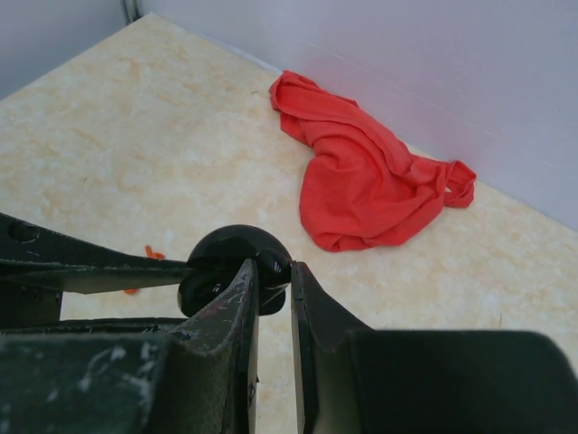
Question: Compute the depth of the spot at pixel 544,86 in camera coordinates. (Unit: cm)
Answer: From the viewpoint of this photo, the spot at pixel 544,86 is 48.1cm away.

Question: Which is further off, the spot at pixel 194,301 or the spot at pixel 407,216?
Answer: Of the spot at pixel 194,301 and the spot at pixel 407,216, the more remote from the camera is the spot at pixel 407,216.

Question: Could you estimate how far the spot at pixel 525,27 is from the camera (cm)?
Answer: The estimated depth of the spot at pixel 525,27 from the camera is 44.5cm.

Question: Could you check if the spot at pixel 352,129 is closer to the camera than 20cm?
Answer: no

